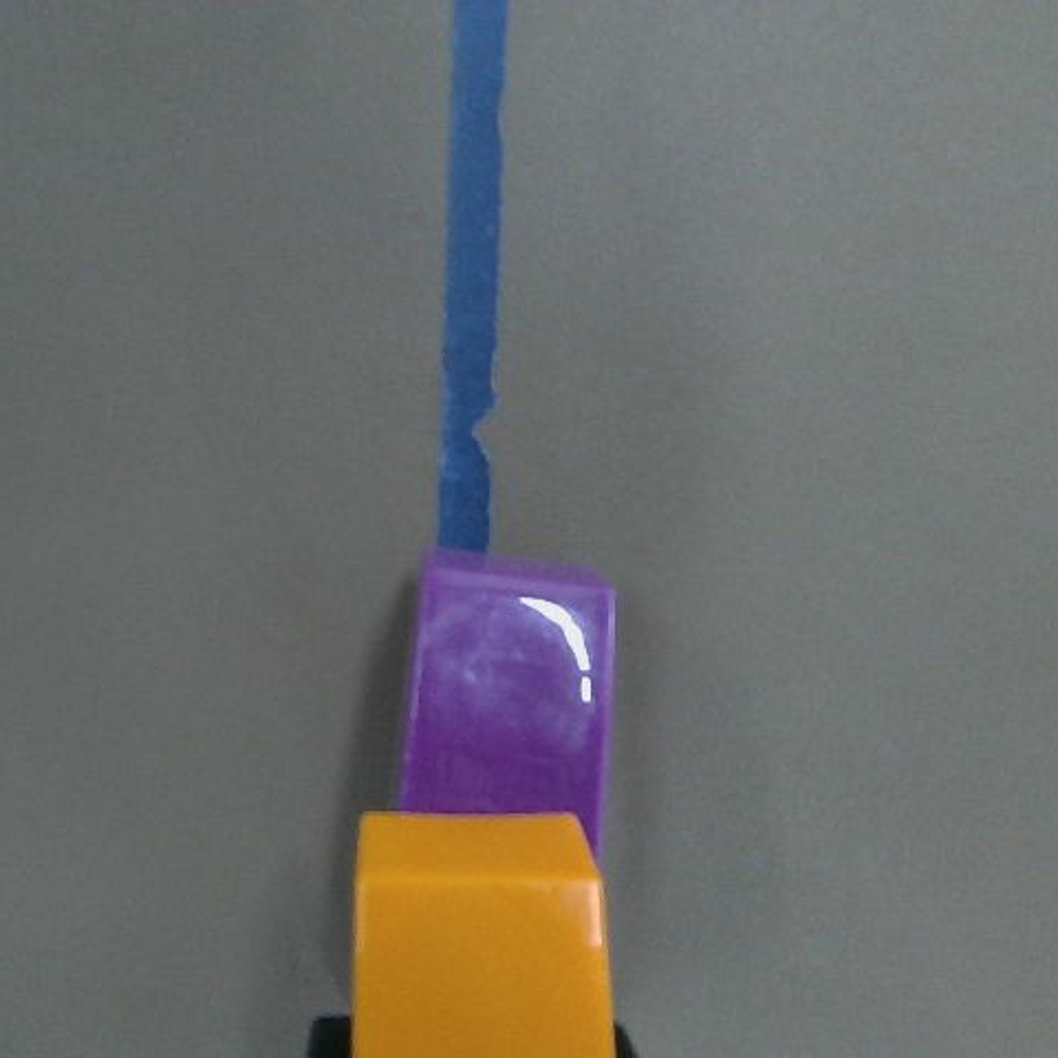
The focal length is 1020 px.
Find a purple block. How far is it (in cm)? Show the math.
Position in the image: (512, 655)
Endpoints: (412, 690), (612, 710)
Size in the image = √((612 − 412)² + (710 − 690)²) = 201 px
Real size ≈ 3.3 cm
Depth = focal length × real size ÷ size in the image = 1020 × 3.3 ÷ 201 = 16.7 cm
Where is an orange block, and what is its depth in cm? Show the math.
Position in the image: (479, 909)
Endpoints: (355, 935), (605, 935)
Size in the image = 605 − 355 = 250 px
Real size ≈ 3.2 cm
Depth = focal length × real size ÷ size in the image = 1020 × 3.2 ÷ 250 = 13.1 cm
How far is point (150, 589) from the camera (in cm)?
19.1
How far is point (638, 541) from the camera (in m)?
0.188
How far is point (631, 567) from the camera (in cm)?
18.9
